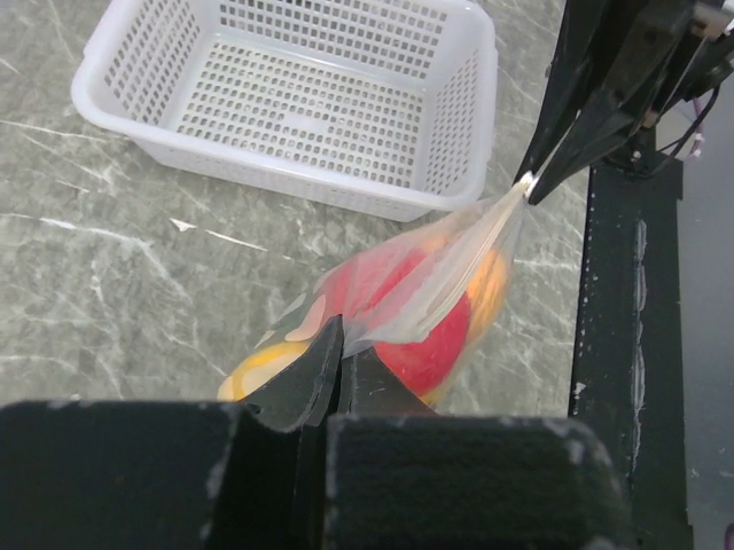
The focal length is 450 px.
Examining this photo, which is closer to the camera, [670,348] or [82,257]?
[82,257]

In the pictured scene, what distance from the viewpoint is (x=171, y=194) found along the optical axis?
44.7cm

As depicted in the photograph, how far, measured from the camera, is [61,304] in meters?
0.390

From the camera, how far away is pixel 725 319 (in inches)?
20.07

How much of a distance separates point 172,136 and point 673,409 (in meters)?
0.539

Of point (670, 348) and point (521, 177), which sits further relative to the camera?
point (670, 348)

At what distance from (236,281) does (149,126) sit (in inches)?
5.97

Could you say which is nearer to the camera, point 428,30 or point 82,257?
point 82,257

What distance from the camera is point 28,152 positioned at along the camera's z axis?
43.5 centimetres

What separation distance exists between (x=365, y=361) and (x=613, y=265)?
0.495 m

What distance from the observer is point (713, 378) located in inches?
18.83

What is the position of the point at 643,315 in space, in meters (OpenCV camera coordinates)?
(0.307, 0.042, 0.491)

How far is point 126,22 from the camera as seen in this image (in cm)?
39.2

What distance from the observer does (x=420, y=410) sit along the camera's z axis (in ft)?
0.255

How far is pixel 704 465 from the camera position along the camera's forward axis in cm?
44.0

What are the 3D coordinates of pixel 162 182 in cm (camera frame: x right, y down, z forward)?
(-20.4, -9.6, 44.9)

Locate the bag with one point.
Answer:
(427, 269)

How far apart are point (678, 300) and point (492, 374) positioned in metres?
0.251
